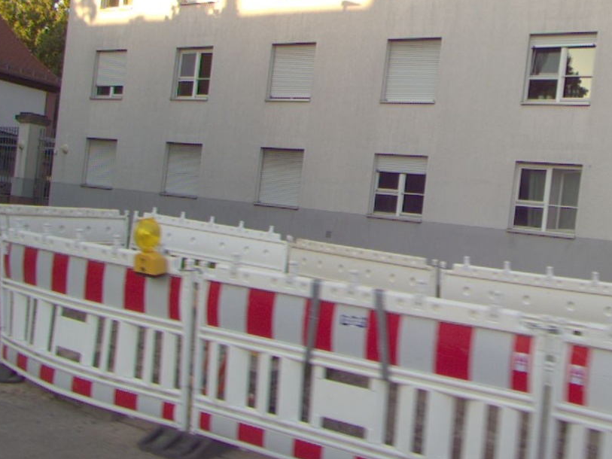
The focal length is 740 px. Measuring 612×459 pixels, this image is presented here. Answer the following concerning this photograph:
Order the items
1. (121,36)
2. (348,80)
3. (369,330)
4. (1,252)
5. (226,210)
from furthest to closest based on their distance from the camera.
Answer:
(121,36) > (226,210) > (348,80) > (1,252) > (369,330)

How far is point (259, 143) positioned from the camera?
20.6m

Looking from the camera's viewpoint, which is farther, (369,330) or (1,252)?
(1,252)

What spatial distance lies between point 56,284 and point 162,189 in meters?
17.8

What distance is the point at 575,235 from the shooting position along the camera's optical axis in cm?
1478

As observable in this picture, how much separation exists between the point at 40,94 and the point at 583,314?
43079 millimetres

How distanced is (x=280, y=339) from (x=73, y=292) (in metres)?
1.76

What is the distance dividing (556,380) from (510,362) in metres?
3.35

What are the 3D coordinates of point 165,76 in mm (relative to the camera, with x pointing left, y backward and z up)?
(3990, -23144, 4322)

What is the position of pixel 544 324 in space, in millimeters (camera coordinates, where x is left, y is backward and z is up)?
(-2081, -6226, -798)

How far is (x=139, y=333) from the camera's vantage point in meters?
4.78

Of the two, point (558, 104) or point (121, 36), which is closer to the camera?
point (558, 104)

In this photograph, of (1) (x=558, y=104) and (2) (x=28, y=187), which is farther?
(2) (x=28, y=187)

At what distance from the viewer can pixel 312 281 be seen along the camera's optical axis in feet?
26.9

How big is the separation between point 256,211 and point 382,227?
4.11 m

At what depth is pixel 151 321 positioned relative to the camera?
15.5 ft

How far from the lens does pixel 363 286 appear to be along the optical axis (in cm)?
760

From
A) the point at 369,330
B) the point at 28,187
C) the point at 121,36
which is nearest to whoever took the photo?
the point at 369,330

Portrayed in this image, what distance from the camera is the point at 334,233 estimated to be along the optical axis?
18.7 metres

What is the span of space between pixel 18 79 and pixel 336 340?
143 feet

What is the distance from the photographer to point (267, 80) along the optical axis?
810 inches

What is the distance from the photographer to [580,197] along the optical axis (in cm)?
1478

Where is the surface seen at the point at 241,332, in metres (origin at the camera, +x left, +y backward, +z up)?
(0.34, -4.24, -0.55)
